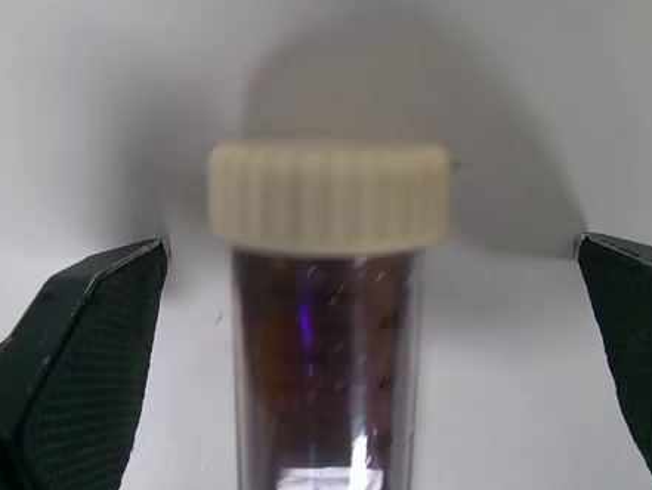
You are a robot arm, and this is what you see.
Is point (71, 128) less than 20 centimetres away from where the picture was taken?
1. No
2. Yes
2
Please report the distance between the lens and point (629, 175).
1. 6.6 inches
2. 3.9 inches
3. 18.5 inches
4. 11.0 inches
2
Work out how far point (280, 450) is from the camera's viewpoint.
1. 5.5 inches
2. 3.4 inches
2
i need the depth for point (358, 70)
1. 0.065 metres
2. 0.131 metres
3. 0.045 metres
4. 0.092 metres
4
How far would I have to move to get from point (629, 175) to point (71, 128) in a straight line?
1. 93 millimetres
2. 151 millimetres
1
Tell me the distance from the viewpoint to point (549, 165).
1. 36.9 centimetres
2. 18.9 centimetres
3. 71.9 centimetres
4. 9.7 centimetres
4
